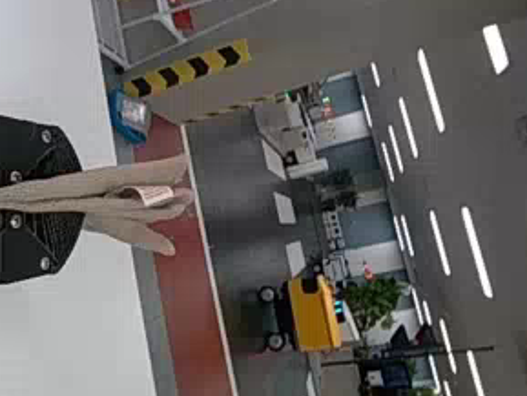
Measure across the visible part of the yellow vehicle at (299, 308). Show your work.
True size: about 70.1 cm
Edge pixels: (295, 280), (305, 350)
Size in pixels = sqrt((305 - 295)^2 + (350 - 280)^2) = 71 px
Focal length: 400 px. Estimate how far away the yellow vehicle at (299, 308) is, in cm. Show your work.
Distance = focal length * true size / size in pixels = 400 * 70.1 / 71 = 394.9 cm
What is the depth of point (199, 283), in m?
3.158
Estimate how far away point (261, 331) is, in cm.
429.8
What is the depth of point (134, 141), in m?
2.286
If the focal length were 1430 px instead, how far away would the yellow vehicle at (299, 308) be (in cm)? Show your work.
Distance = focal length * true size / size in pixels = 1430 * 70.1 / 71 = 1411.9 cm
